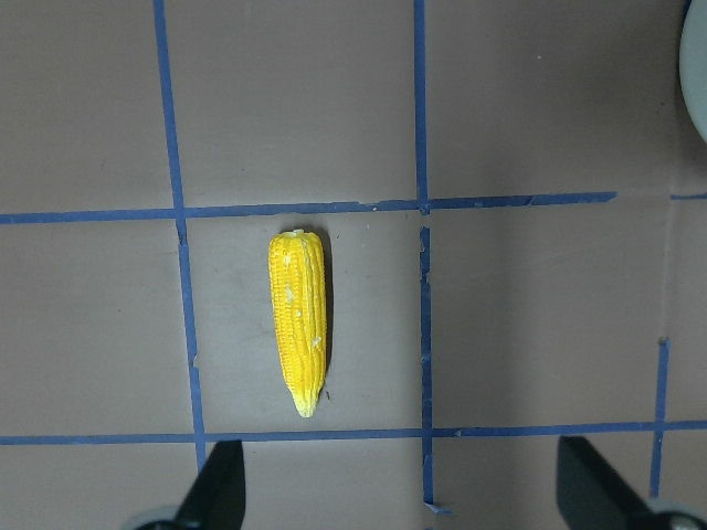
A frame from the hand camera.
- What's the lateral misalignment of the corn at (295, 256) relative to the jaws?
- left 70 millimeters
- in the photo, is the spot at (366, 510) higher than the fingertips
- no
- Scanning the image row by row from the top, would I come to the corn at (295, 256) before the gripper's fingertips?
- yes
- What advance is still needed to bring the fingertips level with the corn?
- 305 millimeters
